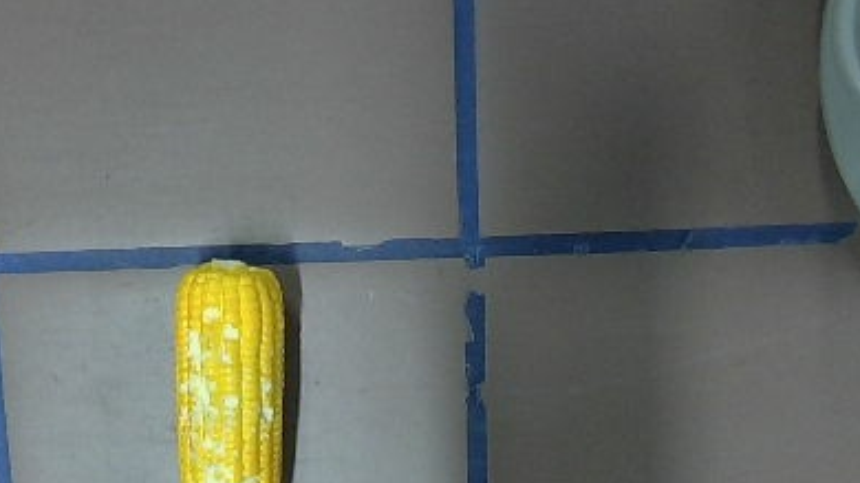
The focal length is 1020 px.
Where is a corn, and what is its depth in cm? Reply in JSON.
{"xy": [226, 303], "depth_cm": 45.1}
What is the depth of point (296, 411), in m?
0.508
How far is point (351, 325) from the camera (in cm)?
50.0
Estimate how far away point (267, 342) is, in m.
0.460
